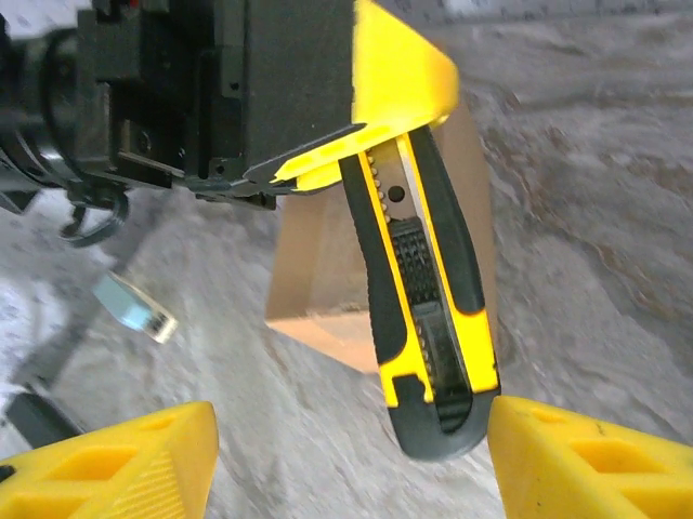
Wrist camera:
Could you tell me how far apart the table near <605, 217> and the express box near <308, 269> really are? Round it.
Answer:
29 cm
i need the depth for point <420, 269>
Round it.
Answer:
14 cm
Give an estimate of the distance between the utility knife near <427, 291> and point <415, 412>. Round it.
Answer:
4 cm
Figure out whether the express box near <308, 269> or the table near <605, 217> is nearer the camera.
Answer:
The express box
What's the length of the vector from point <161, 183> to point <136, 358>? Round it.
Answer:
52 cm
